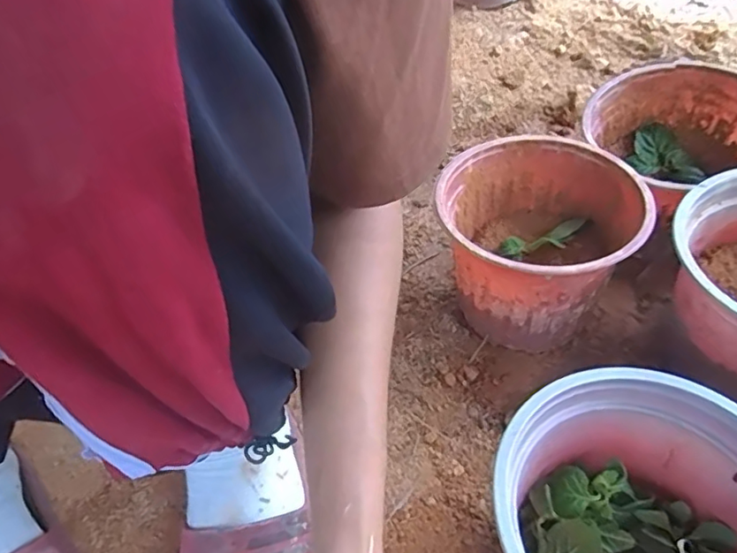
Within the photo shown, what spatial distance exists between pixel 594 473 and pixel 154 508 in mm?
340

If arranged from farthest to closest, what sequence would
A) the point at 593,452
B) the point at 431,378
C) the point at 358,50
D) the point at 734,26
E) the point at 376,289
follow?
the point at 734,26 → the point at 431,378 → the point at 593,452 → the point at 376,289 → the point at 358,50

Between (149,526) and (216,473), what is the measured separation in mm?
98

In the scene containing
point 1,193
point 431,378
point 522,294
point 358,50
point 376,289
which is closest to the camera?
point 1,193

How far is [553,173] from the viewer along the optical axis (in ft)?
1.739

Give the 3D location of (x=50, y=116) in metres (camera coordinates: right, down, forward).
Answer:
(-0.056, -0.028, 0.098)

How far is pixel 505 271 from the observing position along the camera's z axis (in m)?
0.429

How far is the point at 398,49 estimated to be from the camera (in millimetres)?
213

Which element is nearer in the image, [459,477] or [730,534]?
[730,534]

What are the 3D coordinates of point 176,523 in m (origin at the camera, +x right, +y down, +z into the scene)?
(-0.154, 0.198, 0.446)

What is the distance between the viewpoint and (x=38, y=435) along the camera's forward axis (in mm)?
503

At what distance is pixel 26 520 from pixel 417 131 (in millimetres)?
388

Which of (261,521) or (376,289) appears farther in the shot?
(261,521)

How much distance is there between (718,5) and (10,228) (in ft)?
4.264

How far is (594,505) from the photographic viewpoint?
0.362m

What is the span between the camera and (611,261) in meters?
0.412

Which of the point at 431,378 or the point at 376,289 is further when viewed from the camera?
the point at 431,378

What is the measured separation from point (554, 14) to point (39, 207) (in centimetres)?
110.0

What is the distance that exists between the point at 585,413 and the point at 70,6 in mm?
356

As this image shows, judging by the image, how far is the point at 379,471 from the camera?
0.298 metres

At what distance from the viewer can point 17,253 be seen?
0.117 meters

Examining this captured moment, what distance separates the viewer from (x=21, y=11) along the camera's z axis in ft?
0.286

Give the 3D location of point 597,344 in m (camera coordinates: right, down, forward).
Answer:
(0.220, 0.066, 0.536)
